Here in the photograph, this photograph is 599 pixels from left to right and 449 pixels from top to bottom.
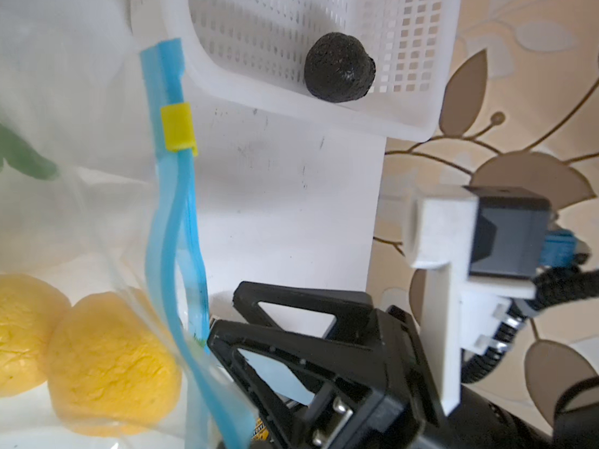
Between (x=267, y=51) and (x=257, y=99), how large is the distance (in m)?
0.17

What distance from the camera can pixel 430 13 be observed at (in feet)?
1.38

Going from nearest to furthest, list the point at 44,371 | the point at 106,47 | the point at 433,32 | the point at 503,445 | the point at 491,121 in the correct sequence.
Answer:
the point at 44,371
the point at 503,445
the point at 106,47
the point at 433,32
the point at 491,121

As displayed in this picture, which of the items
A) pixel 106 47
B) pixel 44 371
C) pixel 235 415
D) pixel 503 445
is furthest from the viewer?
pixel 106 47

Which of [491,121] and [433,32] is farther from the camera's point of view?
[491,121]

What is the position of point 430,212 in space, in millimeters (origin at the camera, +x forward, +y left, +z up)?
(155, -51, 4)

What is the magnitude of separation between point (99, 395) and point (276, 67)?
0.32 meters

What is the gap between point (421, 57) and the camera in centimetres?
42.5

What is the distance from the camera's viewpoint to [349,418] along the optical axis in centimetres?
15.3

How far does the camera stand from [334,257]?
0.51 m

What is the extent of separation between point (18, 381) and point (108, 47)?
0.647ft

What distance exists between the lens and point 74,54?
0.697ft

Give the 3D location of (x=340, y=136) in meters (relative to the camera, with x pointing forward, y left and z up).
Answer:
(0.478, -0.046, 0.102)

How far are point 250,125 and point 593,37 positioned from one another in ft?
1.43

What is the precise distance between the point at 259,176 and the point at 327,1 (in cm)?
19.0

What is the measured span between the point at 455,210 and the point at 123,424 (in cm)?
15.6

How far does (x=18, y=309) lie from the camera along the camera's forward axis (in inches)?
5.21

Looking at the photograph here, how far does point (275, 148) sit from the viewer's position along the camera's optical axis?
380 mm

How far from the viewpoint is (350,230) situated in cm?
53.6

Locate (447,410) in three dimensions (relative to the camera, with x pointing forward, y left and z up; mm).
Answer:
(162, -63, -76)

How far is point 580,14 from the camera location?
0.51m

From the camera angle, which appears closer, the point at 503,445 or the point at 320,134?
the point at 503,445

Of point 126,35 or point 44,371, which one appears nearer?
point 44,371
